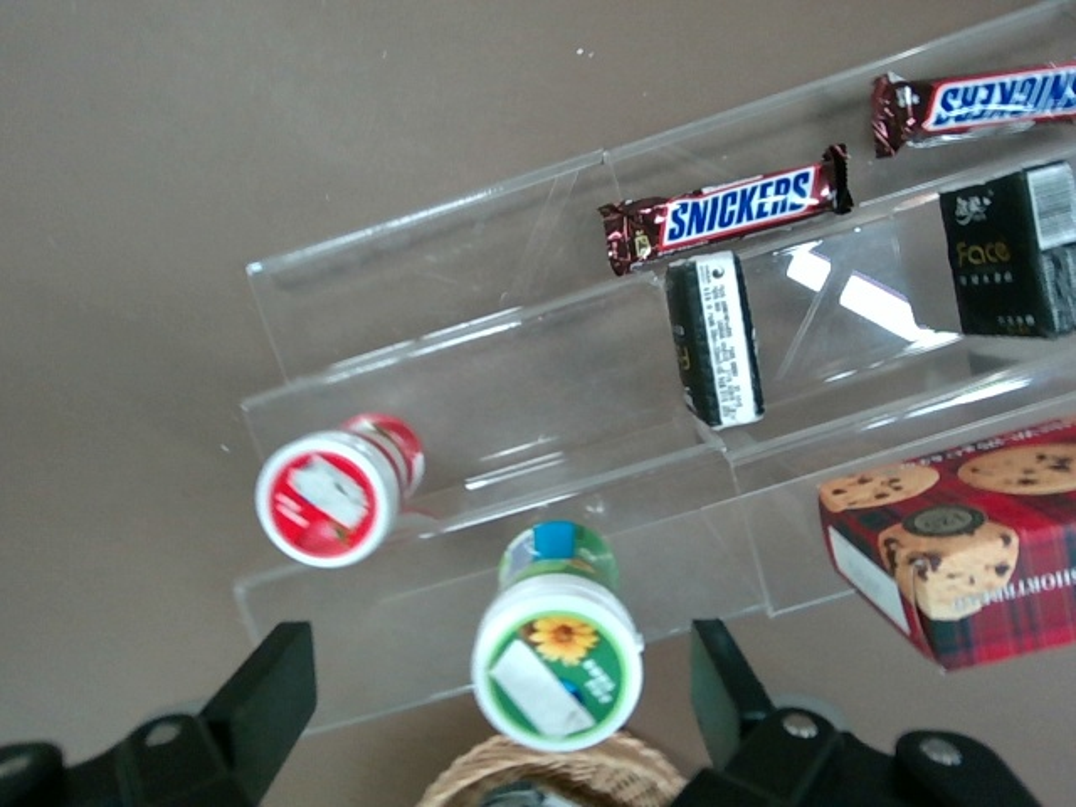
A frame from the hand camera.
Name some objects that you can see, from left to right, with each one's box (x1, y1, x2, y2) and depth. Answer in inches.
clear acrylic display rack: [235, 2, 1076, 730], 16.8 in
wicker basket: [419, 733, 686, 807], 17.1 in
Snickers bar: [599, 145, 852, 276], 14.7 in
red cookie box: [819, 417, 1076, 669], 7.8 in
Snickers bar: [873, 61, 1076, 158], 13.9 in
small black box: [940, 161, 1076, 338], 11.0 in

